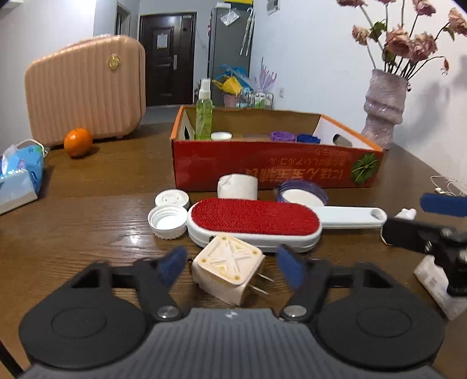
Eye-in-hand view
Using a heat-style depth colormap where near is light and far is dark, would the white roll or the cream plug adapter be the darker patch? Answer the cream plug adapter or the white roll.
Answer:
The white roll.
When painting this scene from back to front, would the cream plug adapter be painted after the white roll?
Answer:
Yes.
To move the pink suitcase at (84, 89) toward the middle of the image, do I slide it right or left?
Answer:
Right.
